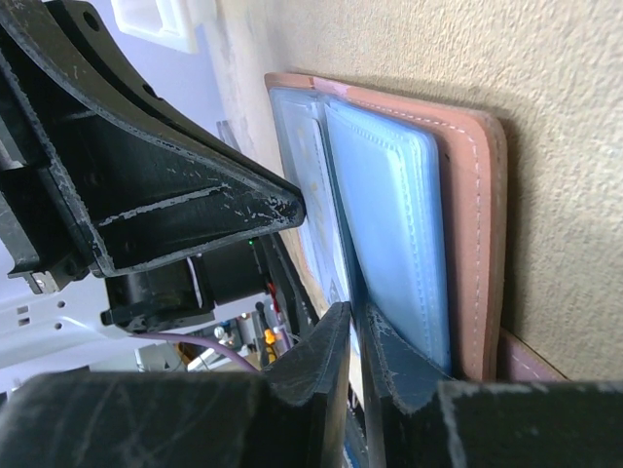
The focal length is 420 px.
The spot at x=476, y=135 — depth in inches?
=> about 2.4 in
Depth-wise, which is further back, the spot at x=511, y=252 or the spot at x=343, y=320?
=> the spot at x=343, y=320
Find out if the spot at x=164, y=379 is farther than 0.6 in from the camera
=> yes
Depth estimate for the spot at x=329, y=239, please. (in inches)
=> about 6.2 in
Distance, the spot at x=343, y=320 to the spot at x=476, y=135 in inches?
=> about 2.9 in
